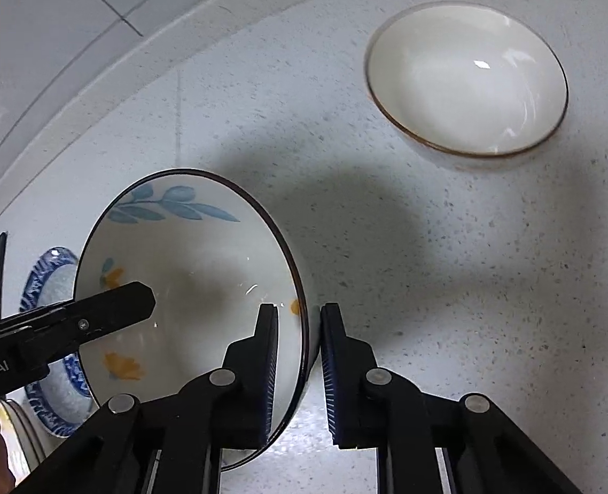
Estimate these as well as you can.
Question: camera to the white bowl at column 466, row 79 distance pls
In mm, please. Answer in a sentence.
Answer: The scene depth at the white bowl at column 466, row 79 is 194 mm.

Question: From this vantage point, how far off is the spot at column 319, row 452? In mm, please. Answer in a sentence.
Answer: From the lens, the spot at column 319, row 452 is about 168 mm away.

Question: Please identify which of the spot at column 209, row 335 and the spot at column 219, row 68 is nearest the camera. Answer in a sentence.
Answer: Between the spot at column 219, row 68 and the spot at column 209, row 335, the nearer to the camera turns out to be the spot at column 209, row 335.

